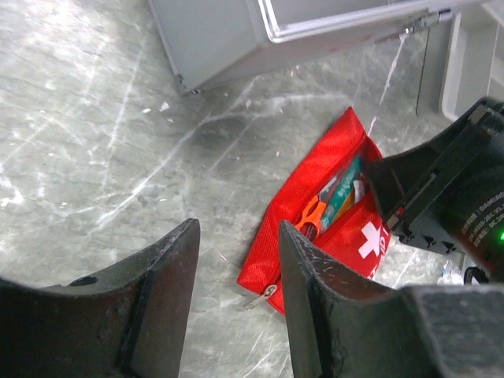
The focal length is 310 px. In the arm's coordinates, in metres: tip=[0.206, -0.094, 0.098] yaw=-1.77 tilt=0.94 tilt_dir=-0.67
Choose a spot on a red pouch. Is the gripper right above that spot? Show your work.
Red pouch: pixel (357, 239)
Where the gripper would land: (187, 209)
Offset right in the image ≈ 0.131 m
Offset up in the image ≈ -0.030 m
Image right, in the arm's axes = (cos(yaw), sin(yaw)) = (cos(-1.77), sin(-1.77)) = (-0.198, -0.980)
Image up, in the arm's axes = (-sin(yaw), cos(yaw)) = (0.980, -0.198)
Move = offset right × image right + offset up × image up = 0.131 × (-0.198, -0.980) + (-0.030) × (0.980, -0.198) = (-0.055, -0.122) m
Goal = tip + move = (0.206, -0.094) + (-0.055, -0.122) = (0.151, -0.216) m
Distance to move = √((-0.055)² + (-0.122)²) = 0.134 m
Lined up (within 0.02 m)? 0.134 ≥ 0.02, so no
